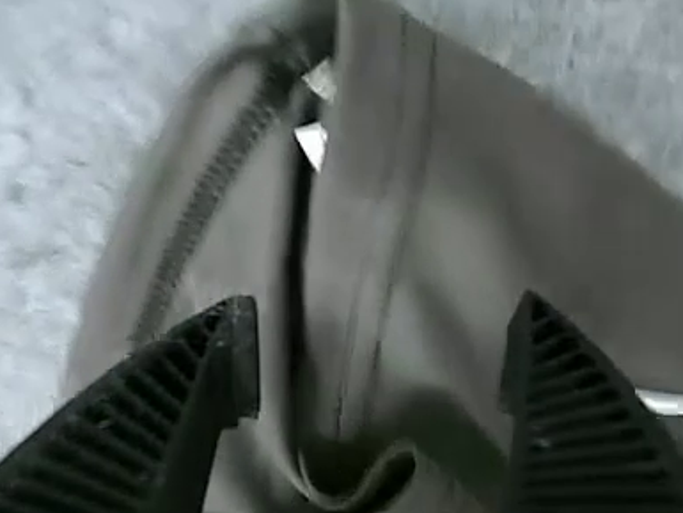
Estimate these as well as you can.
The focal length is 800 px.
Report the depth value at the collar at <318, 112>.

Around 15.2 centimeters

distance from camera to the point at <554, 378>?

Around 10.9 centimeters

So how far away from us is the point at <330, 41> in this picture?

Around 15.2 centimeters

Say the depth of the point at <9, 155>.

Around 15.9 centimeters

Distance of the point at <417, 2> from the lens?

Around 15.2 centimeters

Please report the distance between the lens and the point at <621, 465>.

Around 9.4 centimeters

